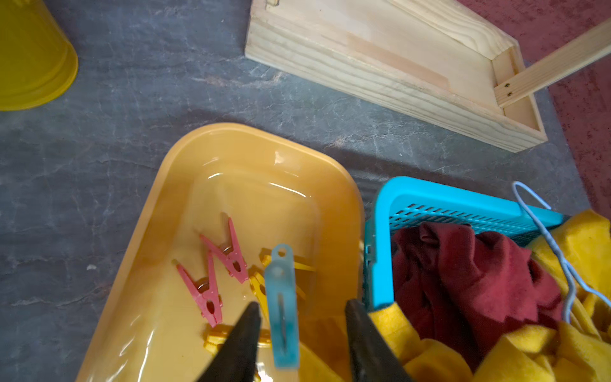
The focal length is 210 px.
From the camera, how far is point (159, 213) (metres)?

About 0.144 meters.

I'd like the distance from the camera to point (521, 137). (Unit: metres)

About 0.406 meters.

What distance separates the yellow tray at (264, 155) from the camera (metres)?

About 0.194 meters.

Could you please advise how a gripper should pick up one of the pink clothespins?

Close the fingers gently across the sides of one clothespin and lift it straight up, taking care not to catch its neighbour.

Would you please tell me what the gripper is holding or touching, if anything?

The gripper seems to have a blue clothespin-like object between its fingers, though it is blurry and I can't be certain it is gripped.

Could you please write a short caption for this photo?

A robot gripper works above a yellow tray of clothespins, beside a blue basket of red and yellow cloths.

